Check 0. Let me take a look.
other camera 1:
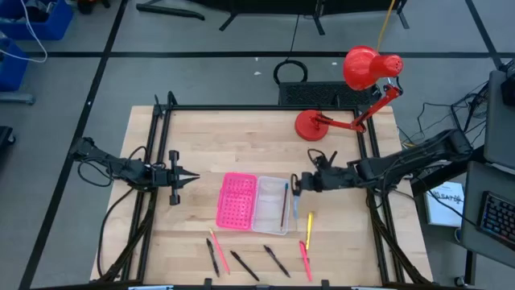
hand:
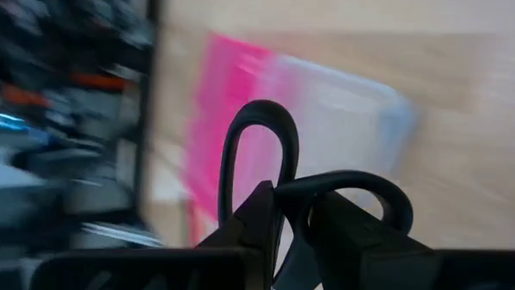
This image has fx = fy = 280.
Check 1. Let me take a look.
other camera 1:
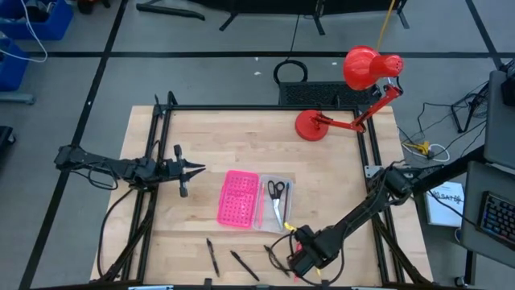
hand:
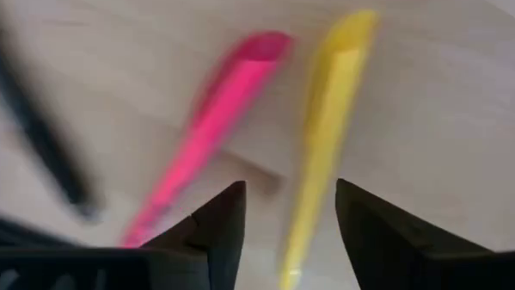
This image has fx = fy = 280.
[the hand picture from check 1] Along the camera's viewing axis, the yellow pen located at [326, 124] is 108 mm out.
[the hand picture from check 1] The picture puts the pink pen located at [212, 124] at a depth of 109 mm.
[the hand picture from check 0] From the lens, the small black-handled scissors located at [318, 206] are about 86 mm away.
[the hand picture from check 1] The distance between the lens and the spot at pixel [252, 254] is 147 mm.
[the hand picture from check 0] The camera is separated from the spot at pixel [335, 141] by 245 mm.
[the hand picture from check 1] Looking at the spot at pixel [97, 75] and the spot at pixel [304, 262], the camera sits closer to the spot at pixel [97, 75].
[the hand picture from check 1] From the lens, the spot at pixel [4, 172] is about 127 mm away.
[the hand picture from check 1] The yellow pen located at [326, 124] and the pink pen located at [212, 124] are 44 mm apart.
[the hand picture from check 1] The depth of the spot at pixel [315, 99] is 106 mm.
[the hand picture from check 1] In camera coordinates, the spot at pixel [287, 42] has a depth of 98 mm.
